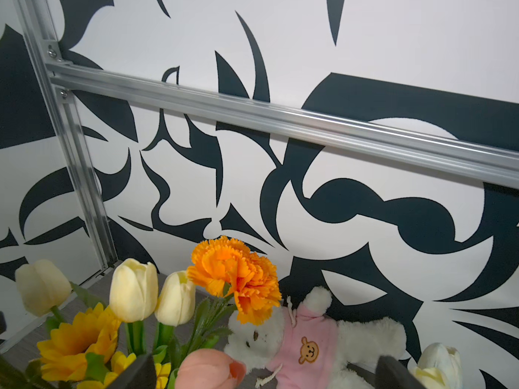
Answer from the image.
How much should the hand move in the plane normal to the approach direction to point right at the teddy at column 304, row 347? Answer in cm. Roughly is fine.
The gripper should go 4 centimeters to the right and 27 centimeters down.
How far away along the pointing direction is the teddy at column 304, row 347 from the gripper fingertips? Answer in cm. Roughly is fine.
Estimated 23 centimeters.
